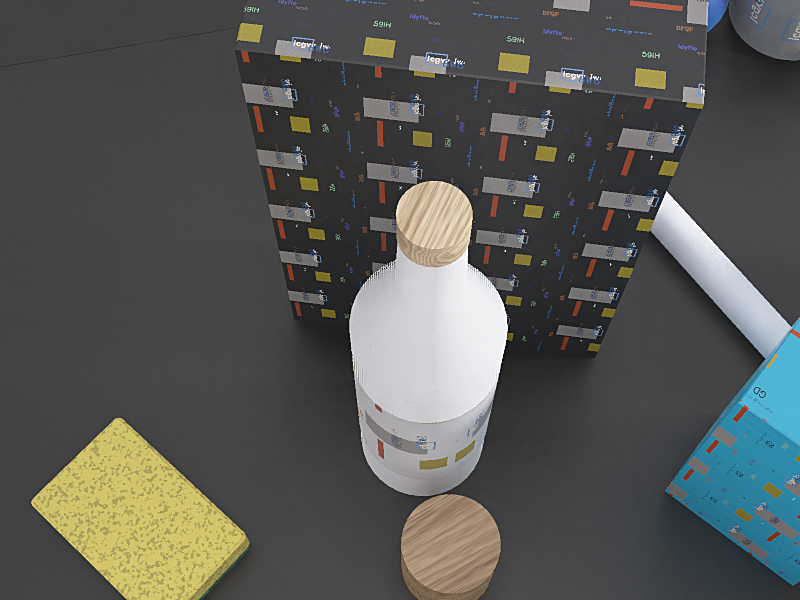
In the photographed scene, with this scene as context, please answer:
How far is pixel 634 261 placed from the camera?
0.63 metres

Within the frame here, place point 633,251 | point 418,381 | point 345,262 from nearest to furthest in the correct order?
point 418,381, point 633,251, point 345,262

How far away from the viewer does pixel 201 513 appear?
0.69 metres

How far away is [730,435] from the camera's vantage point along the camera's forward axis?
601 millimetres

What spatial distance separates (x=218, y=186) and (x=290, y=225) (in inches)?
7.20

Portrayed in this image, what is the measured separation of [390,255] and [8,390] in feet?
0.90

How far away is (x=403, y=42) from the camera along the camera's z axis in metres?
0.50

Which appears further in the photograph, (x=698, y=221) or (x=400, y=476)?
(x=698, y=221)

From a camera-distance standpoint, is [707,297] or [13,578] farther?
[707,297]

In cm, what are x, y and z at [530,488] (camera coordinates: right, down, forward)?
(8.0, 11.6, 72.7)

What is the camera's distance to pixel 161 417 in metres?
0.74

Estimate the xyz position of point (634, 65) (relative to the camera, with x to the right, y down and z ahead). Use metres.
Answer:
(0.097, -0.097, 0.492)

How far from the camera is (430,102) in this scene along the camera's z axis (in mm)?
513

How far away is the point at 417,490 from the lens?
713mm

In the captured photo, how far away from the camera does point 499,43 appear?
0.50 metres

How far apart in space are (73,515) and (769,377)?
1.307ft

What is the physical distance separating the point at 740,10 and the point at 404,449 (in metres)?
0.42
